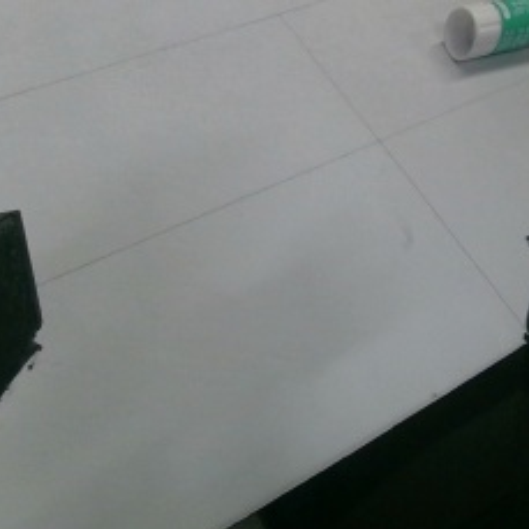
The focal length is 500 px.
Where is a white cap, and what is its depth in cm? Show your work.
Location: (472, 28)
Opposite edges: (444, 31), (500, 31)
Size in the image = 500 - 444 = 56 px
Real size: about 2.6 cm
Depth = focal length * real size / size in the image = 500 * 2.6 / 56 = 23.2 cm
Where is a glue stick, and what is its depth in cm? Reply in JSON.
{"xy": [502, 26], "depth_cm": 24.4}
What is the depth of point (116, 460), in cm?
16.5
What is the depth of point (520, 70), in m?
0.26
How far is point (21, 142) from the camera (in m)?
0.21
